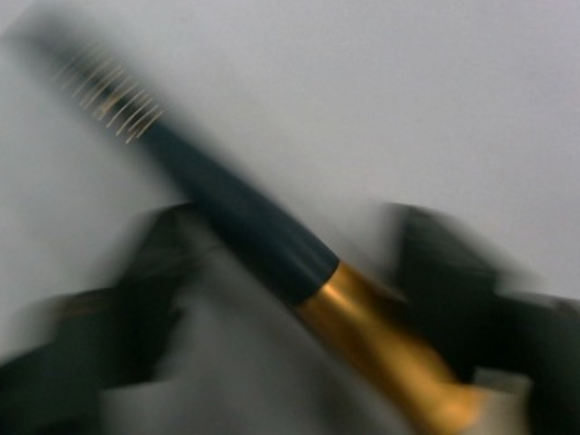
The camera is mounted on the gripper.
Can you see whether the little comb brush at (232,218) or the surface at (577,218) is farther from the camera?
surface at (577,218)
Check the photo: how much farther is the surface at (131,234) than the surface at (350,341)? (Unit: mm) Leave out the unit.
24
What distance is the surface at (216,334) from the camera at? (Unit: mm) Leave out the unit.
107
What distance separates the surface at (497,75) from the camera? (Unit: mm) Leave out the unit.
111
What is the Euclidean distance between the surface at (350,341) and the little comb brush at (232,218)? (Unit: mm) Leave out the unit.
36
What's the distance from my viewpoint to the surface at (501,127)? (Unit: mm) Leave out the unit.
111
I'd like the distance from the camera to the surface at (113,185). (Unit: mm) Leave out the unit.
103
